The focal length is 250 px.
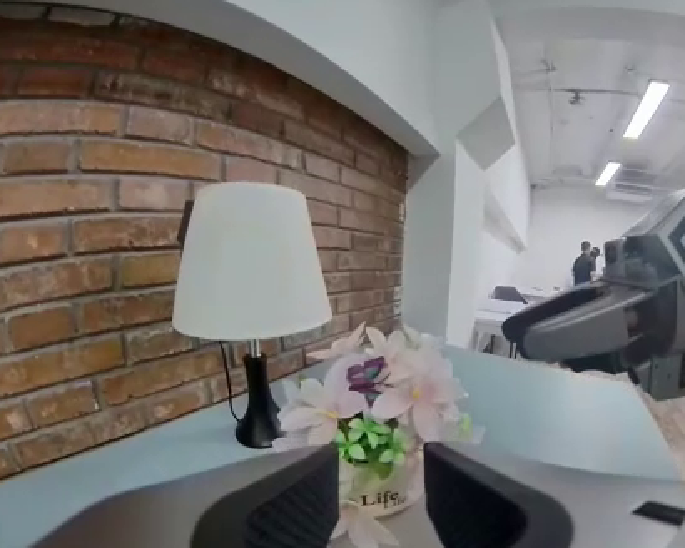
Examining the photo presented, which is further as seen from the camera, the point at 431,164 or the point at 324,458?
the point at 431,164

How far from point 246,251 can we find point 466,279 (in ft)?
2.907

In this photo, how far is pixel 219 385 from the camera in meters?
0.428

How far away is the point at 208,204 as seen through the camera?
26.6 cm

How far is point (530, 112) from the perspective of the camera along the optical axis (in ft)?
7.647

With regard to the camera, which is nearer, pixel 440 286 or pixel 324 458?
pixel 324 458

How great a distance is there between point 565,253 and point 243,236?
523.9 centimetres

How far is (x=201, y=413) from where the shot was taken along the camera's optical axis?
38.4 centimetres

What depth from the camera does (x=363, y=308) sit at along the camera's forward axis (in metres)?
0.749

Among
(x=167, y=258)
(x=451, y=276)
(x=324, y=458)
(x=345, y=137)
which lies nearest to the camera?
(x=324, y=458)

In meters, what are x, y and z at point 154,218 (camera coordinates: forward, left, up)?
(0.354, 0.290, 0.095)

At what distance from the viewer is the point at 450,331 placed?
0.826 meters

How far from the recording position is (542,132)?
2659 mm

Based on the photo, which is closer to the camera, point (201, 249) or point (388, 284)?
point (201, 249)

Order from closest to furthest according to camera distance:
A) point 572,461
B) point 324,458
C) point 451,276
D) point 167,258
point 324,458 → point 572,461 → point 167,258 → point 451,276

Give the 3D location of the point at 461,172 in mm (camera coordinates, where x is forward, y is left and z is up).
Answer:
(819, -406, 367)

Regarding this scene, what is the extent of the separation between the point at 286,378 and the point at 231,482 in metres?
0.510

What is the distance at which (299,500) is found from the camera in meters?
0.067

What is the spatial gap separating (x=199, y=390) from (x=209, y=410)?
0.042m

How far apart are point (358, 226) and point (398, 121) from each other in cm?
30.6

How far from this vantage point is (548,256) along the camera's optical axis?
3.764 meters

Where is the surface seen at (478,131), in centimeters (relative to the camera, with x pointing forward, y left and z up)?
(78.0, -45.9, 52.3)

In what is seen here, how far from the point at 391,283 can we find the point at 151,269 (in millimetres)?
692
